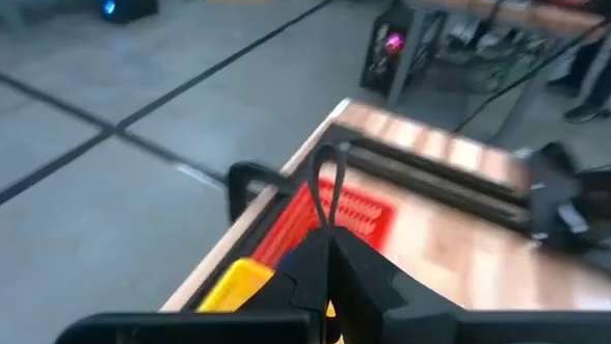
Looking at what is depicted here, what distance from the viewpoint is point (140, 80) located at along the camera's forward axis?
2.167 meters

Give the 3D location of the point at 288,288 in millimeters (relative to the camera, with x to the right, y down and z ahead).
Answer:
(-3, 23, 66)

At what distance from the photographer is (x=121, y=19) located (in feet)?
9.481

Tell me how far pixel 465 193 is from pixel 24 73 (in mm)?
2663

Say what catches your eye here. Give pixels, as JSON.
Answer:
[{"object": "black clip", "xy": [328, 191]}]

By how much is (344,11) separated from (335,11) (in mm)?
113

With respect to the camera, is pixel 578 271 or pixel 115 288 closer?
pixel 578 271

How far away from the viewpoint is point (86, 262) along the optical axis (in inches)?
45.81

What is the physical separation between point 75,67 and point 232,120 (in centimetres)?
123.2

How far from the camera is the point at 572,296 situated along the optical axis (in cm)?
40.0

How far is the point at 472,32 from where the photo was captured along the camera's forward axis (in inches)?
110.62

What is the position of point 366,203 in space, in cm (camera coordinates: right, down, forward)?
(7.4, 3.8, 41.3)

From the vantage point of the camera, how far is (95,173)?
148.9 centimetres

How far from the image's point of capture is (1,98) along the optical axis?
1866 mm

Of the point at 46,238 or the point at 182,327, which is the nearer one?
the point at 182,327

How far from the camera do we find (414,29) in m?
1.543

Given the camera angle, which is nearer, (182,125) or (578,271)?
(578,271)

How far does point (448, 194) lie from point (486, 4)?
1.250 m
